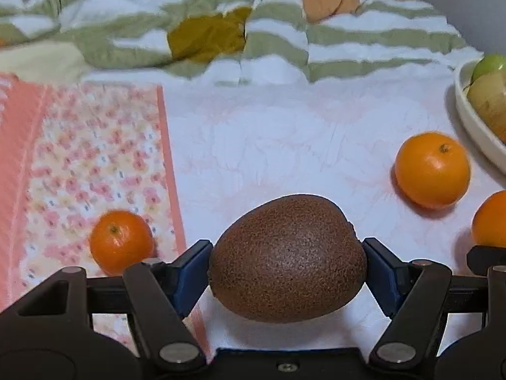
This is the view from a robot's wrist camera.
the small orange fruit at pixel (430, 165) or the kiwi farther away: The small orange fruit
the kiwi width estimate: 59 millimeters
